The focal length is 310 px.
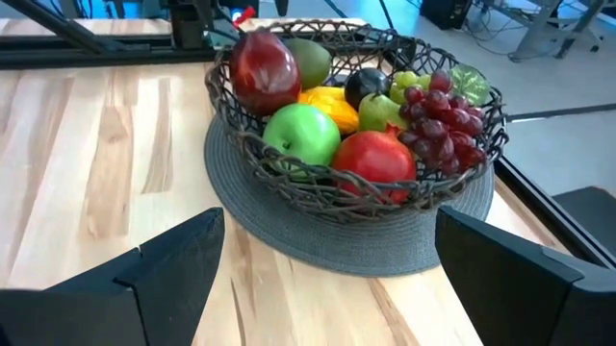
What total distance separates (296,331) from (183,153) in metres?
0.24

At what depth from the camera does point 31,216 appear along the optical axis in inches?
11.64

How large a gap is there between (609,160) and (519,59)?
4.003 ft

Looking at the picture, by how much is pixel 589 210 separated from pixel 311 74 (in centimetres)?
182.8

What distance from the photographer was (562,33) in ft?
8.83

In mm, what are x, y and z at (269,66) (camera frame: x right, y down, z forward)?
(-36, -105, 317)

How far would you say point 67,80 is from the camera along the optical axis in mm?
456

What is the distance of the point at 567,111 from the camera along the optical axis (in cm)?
217.9

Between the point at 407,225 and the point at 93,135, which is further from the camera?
the point at 93,135

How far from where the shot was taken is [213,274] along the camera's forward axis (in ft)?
0.32

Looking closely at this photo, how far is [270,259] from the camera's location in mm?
292

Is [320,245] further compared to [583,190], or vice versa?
[583,190]

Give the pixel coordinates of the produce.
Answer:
(358, 111)

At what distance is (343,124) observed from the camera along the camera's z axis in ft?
1.22

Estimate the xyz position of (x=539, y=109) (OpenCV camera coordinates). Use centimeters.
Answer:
(163.2, -43.0, 217.1)

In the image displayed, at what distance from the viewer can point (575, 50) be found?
2969mm

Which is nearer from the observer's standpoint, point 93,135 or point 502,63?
point 93,135

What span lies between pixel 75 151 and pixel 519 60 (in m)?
3.26
